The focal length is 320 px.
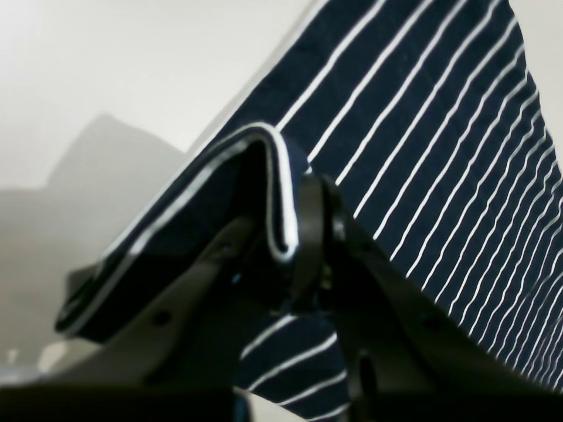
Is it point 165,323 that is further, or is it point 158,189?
point 158,189

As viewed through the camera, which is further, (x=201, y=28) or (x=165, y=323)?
(x=201, y=28)

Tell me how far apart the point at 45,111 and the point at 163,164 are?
0.050 metres

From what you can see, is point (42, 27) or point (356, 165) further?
point (356, 165)

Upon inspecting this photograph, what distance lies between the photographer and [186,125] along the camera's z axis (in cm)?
16.7

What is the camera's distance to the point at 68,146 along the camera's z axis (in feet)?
0.476

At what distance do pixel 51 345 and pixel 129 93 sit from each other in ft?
0.389

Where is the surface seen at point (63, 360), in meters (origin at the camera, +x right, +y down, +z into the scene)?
(-0.096, 0.066, 0.146)

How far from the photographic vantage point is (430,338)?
0.058 metres

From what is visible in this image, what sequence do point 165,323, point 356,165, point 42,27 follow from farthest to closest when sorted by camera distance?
point 356,165
point 42,27
point 165,323

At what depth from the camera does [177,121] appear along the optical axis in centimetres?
16.5

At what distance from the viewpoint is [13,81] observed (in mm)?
132

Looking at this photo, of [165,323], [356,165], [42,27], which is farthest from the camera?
[356,165]

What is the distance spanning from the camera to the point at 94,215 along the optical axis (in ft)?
0.497

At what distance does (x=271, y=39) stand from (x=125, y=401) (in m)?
0.183

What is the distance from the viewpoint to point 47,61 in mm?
137

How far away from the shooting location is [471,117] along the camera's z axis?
24.7 cm

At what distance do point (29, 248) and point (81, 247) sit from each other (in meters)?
0.018

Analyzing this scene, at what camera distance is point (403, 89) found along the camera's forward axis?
21.1 centimetres

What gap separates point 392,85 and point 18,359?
24.4 cm

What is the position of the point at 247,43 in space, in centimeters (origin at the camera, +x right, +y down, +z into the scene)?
(-1.8, -9.1, 17.5)

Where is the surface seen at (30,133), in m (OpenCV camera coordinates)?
(-0.102, -0.032, 0.137)
